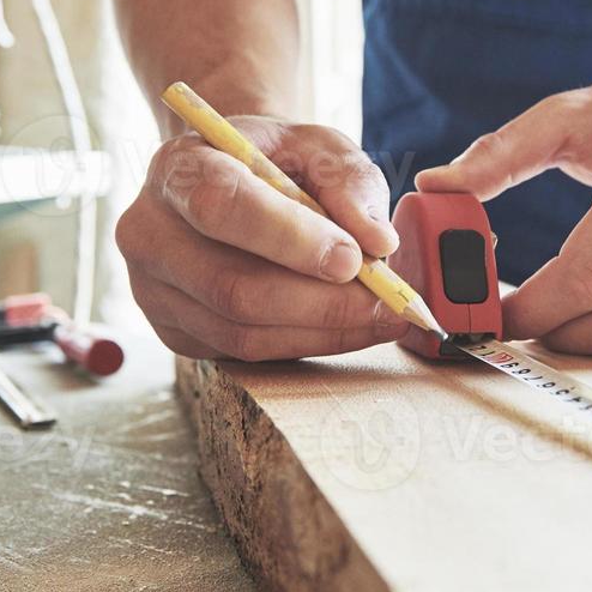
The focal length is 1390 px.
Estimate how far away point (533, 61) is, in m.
0.787
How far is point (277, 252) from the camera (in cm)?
53.5
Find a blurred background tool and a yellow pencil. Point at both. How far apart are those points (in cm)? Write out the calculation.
Blurred background tool: at (30, 330), depth ≈ 87.2 cm
Yellow pencil: at (288, 187), depth ≈ 56.8 cm
Difference across the image ≈ 21.5 cm
Depth difference = 87.2 − 56.8 = 30.4 cm
Distance = √(difference across the image² + depth difference²) = √(21.5² + 30.4²) = 37.2 cm
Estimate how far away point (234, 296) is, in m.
0.545
